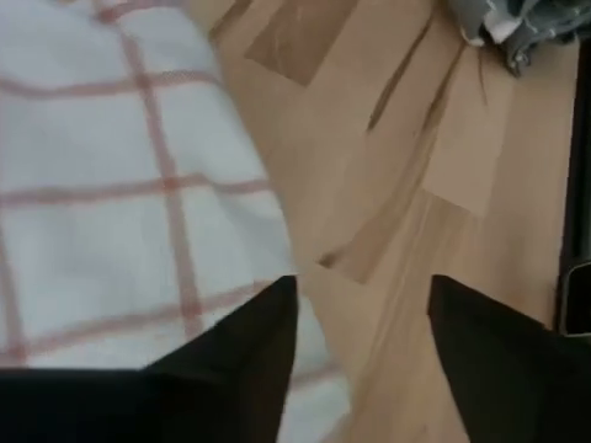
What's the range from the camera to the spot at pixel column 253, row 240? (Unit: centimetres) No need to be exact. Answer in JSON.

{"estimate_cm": 18}

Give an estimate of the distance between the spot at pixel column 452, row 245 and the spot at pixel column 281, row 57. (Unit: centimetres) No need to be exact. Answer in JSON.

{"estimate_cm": 17}

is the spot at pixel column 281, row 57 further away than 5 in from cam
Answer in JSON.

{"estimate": true}

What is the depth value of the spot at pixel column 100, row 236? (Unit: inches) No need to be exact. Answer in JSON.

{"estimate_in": 7}

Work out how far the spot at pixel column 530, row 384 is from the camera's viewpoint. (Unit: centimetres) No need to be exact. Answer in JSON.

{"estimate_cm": 6}

